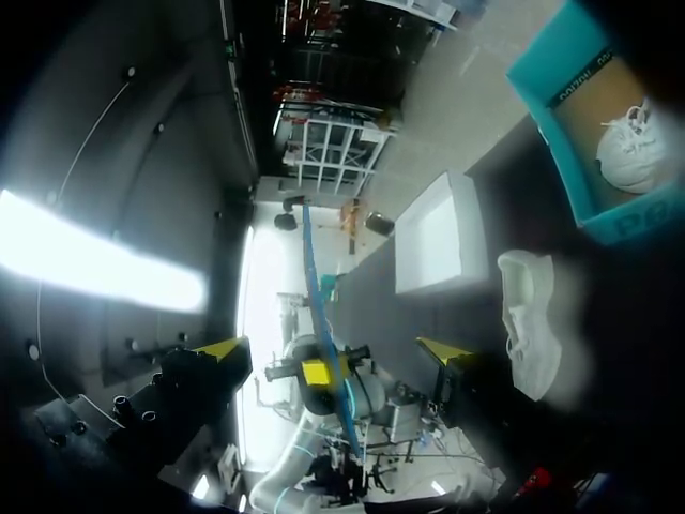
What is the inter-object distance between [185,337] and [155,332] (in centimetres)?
97.2

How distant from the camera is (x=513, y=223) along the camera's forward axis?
1.263 ft

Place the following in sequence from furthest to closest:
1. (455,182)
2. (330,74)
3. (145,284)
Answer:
(330,74), (145,284), (455,182)

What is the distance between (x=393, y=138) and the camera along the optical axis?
324.8 cm

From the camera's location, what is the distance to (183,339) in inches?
129.24

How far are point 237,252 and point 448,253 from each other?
15.831ft

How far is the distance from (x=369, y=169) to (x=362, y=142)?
1.856 ft

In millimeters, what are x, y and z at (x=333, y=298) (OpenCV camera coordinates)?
(-23, 481, 2805)

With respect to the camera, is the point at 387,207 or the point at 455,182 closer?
the point at 455,182

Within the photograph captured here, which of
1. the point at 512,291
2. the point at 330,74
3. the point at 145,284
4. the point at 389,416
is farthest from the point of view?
the point at 330,74

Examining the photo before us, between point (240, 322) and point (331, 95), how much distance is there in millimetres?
4610

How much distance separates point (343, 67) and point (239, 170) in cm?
330.2

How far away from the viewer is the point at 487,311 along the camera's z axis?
0.449 m

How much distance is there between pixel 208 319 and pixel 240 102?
438.6 centimetres

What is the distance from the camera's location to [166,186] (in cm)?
246.0

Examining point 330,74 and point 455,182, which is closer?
point 455,182

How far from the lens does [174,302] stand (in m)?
3.070

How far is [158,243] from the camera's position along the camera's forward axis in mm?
2548

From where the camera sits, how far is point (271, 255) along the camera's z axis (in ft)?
16.029

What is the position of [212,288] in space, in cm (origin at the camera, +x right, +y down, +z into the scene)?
(-270.8, 63.7, 445.2)

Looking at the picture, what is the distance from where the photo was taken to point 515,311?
267mm

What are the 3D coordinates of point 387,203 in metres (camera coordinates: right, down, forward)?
(0.840, -0.886, 3.460)

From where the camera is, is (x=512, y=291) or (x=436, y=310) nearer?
(x=512, y=291)
